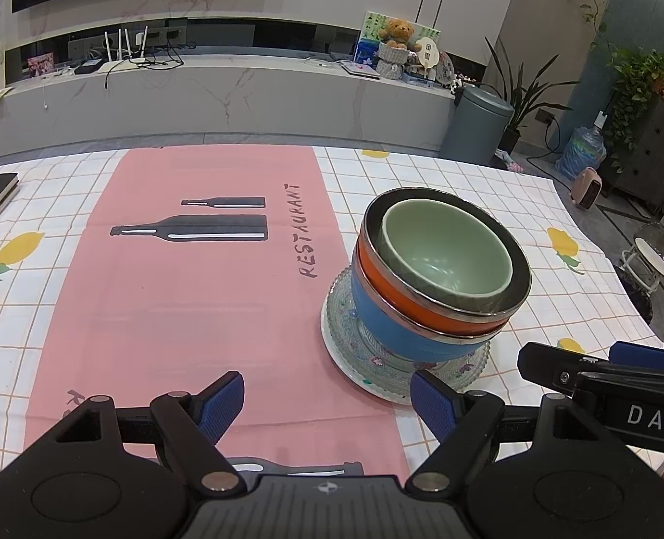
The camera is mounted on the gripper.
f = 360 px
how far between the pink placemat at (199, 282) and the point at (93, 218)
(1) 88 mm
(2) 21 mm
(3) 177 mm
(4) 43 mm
3

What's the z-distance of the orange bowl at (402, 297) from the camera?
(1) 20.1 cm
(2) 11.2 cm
1

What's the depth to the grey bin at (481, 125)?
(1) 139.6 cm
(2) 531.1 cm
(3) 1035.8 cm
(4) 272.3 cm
1

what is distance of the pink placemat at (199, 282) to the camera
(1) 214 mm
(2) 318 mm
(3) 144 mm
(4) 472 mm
2

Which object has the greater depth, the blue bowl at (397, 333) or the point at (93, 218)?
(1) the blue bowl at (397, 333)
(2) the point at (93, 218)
2

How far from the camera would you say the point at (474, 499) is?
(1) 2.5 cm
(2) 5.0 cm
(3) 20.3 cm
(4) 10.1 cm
2

